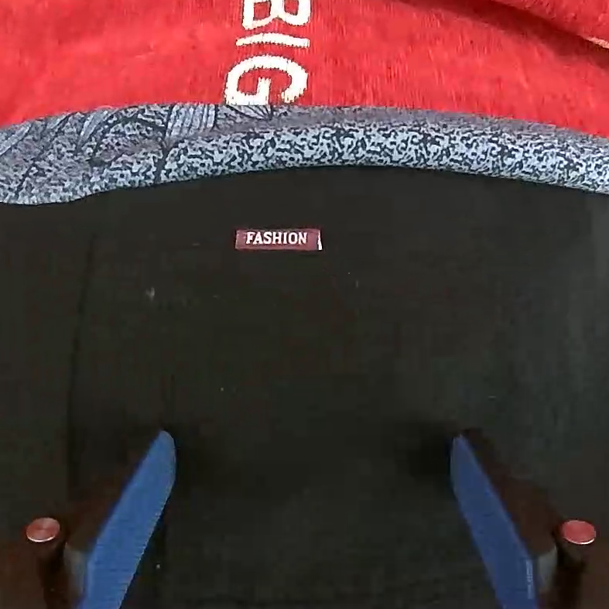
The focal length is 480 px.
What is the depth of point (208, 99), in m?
0.200
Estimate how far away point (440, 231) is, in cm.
16.3
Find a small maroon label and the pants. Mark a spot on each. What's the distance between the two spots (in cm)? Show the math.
Small maroon label: pixel (277, 239), depth ≈ 16.0 cm
Pants: pixel (349, 371), depth ≈ 14.6 cm
Offset in the image plane ≈ 4.8 cm
Depth offset = 16.0 - 14.6 = 1.4 cm
Distance = √(offset in the image plane² + depth offset²) = √(4.8² + 1.4²) = 5.0 cm
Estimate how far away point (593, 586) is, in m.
0.061
